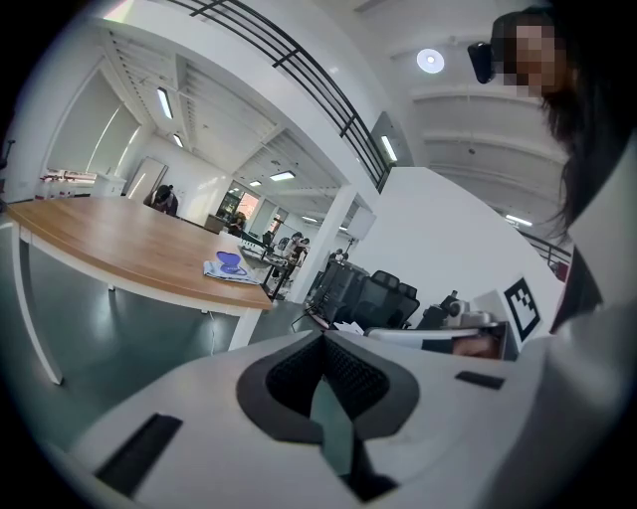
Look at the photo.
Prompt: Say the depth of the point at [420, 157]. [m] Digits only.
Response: 3.92

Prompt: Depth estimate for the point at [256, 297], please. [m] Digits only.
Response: 0.50

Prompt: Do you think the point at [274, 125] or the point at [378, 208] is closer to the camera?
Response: point at [274, 125]

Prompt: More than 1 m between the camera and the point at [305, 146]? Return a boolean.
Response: true

